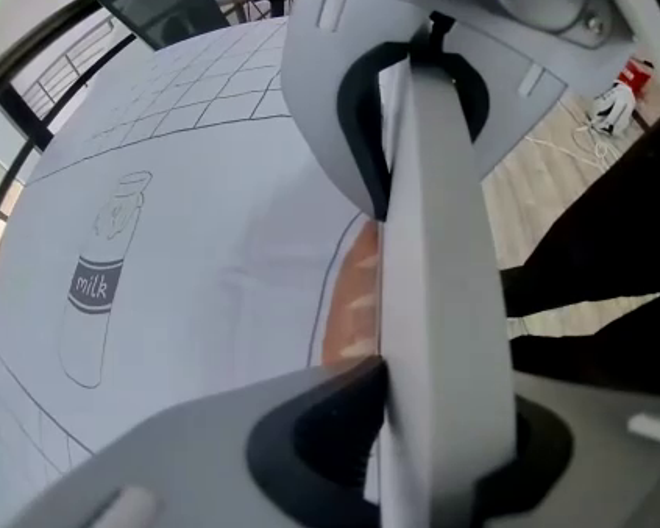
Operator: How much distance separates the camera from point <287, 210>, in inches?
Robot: 6.0
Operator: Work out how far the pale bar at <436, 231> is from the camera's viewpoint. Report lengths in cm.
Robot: 4.7
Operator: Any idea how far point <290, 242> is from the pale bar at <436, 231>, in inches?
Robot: 4.3
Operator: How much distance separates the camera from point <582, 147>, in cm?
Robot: 86.2
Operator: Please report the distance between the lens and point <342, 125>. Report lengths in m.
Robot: 0.078
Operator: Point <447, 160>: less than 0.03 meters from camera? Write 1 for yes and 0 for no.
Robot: 0
